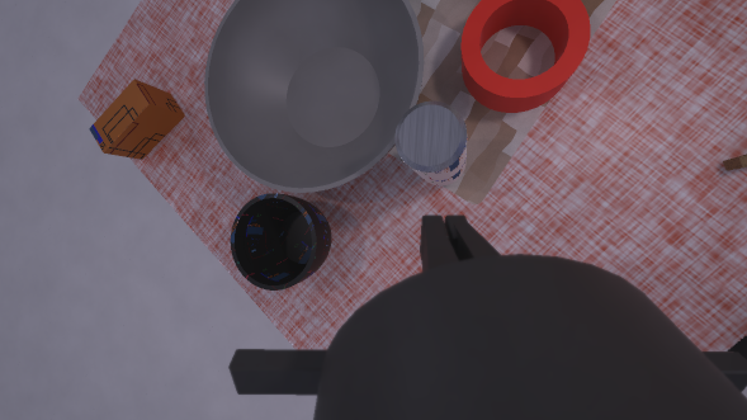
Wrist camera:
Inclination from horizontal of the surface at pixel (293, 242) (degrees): 0 degrees
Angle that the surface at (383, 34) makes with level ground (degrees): 46 degrees
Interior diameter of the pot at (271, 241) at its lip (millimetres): 91 millimetres
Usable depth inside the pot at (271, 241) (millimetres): 70 millimetres
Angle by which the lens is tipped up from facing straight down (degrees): 15 degrees
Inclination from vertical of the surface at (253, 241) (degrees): 6 degrees
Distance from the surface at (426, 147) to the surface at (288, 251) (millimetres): 247 millimetres
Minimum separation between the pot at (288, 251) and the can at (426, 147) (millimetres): 112 millimetres
